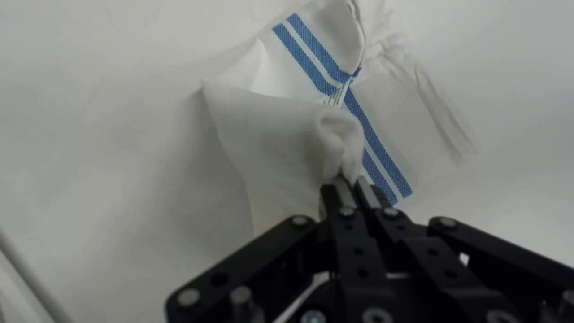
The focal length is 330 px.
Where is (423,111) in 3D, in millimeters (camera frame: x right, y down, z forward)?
(123, -47, 298)

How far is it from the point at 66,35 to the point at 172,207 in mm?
173

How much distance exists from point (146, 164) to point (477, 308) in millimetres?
272

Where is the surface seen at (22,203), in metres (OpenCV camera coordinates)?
(-0.227, 0.035, 0.281)

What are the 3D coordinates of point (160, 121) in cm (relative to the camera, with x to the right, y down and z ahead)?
(-11.2, -3.6, 28.8)

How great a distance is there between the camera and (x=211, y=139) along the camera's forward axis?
0.956 feet

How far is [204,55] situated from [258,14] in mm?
60

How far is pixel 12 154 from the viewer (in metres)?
0.280

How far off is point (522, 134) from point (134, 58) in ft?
1.198

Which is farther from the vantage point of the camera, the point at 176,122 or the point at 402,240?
the point at 176,122

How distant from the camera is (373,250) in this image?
99 millimetres

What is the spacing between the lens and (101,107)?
285 mm

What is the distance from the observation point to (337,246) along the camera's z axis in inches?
3.99

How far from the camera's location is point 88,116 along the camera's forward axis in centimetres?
28.4

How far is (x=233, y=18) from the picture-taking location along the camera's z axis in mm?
293

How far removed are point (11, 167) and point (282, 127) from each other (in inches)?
10.02

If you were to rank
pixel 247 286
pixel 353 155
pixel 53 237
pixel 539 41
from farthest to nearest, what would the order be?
1. pixel 539 41
2. pixel 53 237
3. pixel 353 155
4. pixel 247 286

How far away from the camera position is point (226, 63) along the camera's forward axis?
29.2 cm

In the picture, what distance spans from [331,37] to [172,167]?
18.1 centimetres

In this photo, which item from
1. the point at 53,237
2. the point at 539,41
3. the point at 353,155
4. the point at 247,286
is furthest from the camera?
the point at 539,41

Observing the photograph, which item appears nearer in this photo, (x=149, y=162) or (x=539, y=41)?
(x=149, y=162)

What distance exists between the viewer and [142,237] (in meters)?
0.288

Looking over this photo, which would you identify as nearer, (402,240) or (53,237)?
(402,240)
